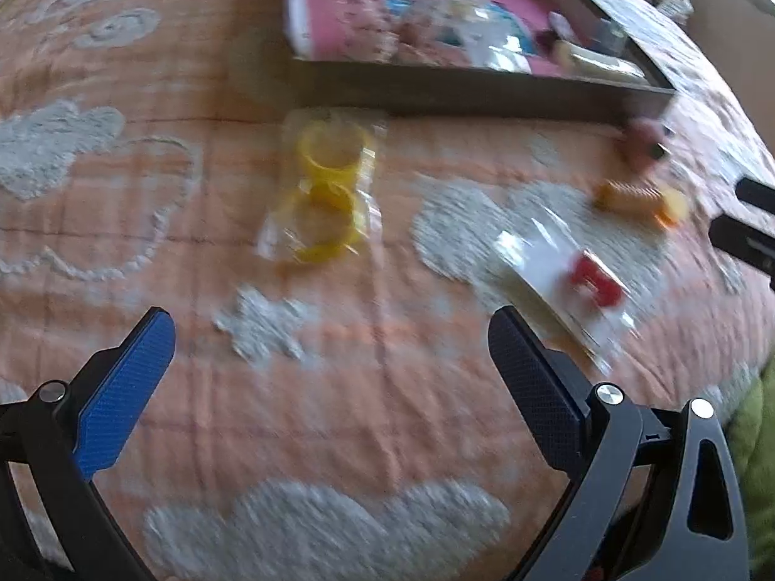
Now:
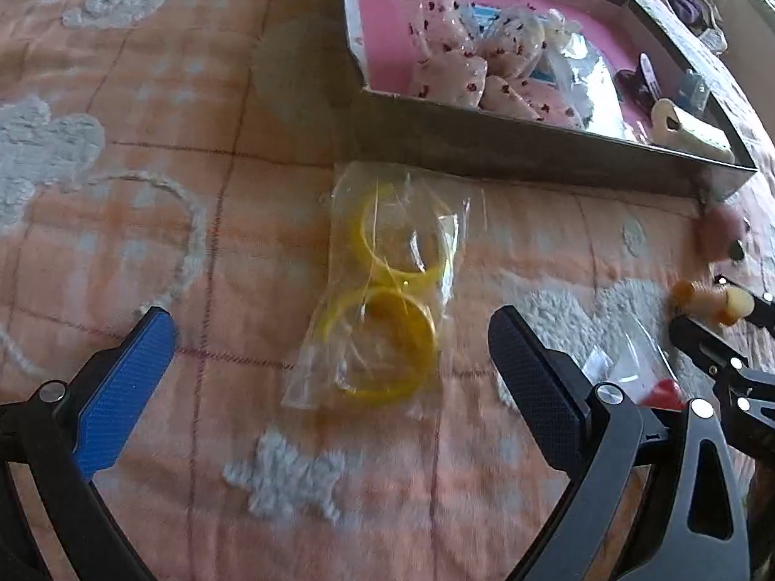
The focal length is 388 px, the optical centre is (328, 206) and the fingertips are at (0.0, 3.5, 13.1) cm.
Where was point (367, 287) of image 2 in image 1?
[308, 180]
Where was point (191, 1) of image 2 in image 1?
[177, 21]
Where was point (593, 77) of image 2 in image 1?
[499, 35]
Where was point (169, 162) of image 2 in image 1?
[172, 128]
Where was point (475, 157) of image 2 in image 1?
[385, 98]
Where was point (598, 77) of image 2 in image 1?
[506, 35]
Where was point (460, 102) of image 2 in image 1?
[368, 60]
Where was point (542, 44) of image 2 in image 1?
[445, 16]
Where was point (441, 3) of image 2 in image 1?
out of view
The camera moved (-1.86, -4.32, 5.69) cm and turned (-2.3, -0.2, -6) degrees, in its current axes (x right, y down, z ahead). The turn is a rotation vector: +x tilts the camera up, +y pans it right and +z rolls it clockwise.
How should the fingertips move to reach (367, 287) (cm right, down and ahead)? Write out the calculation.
Match in image 1: (308, 180)
Lens distortion: small
With the camera's turn undone = (308, 180) rotated by (2.3, 0.2, 6) degrees = (313, 162)
Shift in y = 162 − 287 = -125 px
Pixels from centre = 162 − 206 = -44 px
Depth = (focal length × move down − pixels from centre × move ahead) / shift = (388 × (-4.32) − (-44) × 5.69) / (-125) = (-1676.16 − (-250.36)) / (-125) = -1425.8 / (-125) = 11.4 cm
Right of the camera = (x − centre x) × depth / focal length = (367 − 328) × 11.4 / 388 = 1.1 cm
Down from the camera = (y − centre y) × depth / focal length = (287 − 206) × 11.4 / 388 = 2.4 cm
From the fingertips = (right, down, depth) − fingertips = (1.1, 2.4, 11.4) − (0.0, 3.5, 13.1) = (1.1, -1.1, -1.7) cm
Would the fingertips close on that exact spot? maybe
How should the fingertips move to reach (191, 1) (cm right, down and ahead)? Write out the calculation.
Match in image 1: (177, 21)
Lens distortion: too large to triangulate
Estimated depth ≈ 20.5 cm
Right of the camera ≈ -8.4 cm
Down from the camera ≈ -12.6 cm
From the fingertips = (right, down, depth) − fingertips = (-8.4, -12.6, 20.5) − (0.0, 3.5, 13.1) = (-8.4, -16.1, 7.4) cm
Would the fingertips close on that exact spot? no
